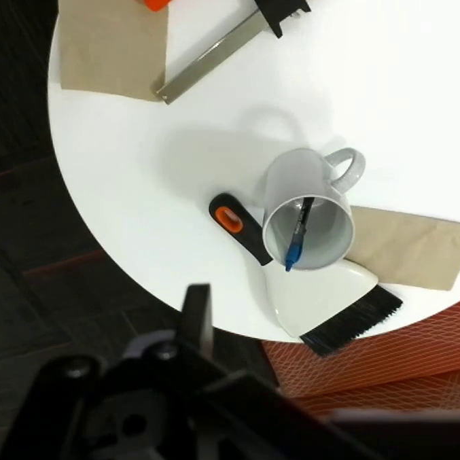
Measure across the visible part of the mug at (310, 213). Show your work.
Real size ≈ 13.2 cm
Opposite edges: (304, 270), (317, 152)
Apparent size = √((317 - 304)² + (270 - 152)²) = 119 px
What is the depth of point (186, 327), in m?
0.13
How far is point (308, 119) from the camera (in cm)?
55.0
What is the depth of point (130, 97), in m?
0.53
